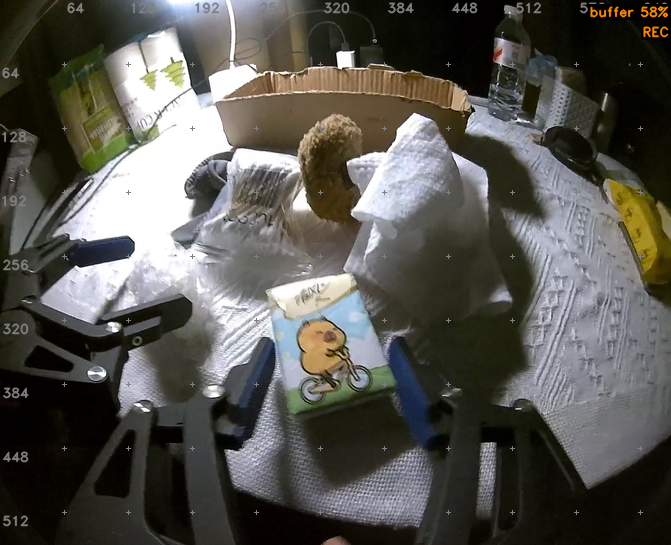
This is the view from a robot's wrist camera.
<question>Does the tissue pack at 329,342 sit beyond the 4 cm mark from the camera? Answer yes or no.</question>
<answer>yes</answer>
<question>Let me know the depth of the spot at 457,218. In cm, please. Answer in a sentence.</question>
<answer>The spot at 457,218 sits 12.5 cm from the camera.</answer>
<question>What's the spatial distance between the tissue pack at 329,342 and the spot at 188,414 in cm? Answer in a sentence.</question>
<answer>The tissue pack at 329,342 and the spot at 188,414 are 6.5 cm apart.</answer>
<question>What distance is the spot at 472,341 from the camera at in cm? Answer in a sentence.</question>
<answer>Measured from the camera, the spot at 472,341 is 12.8 cm away.</answer>
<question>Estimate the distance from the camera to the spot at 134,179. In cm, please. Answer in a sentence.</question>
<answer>Looking through the camera, the spot at 134,179 is about 26.9 cm away.</answer>
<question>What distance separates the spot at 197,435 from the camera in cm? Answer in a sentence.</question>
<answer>In camera coordinates, the spot at 197,435 has a depth of 5.4 cm.</answer>
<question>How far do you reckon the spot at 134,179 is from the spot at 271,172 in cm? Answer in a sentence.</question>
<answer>From the spot at 134,179 to the spot at 271,172 it is 27.6 cm.</answer>
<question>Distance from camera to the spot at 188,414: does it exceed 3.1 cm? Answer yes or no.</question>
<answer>yes</answer>
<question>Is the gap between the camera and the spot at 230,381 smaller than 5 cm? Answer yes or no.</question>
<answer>no</answer>
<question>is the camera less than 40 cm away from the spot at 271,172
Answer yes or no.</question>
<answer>yes</answer>
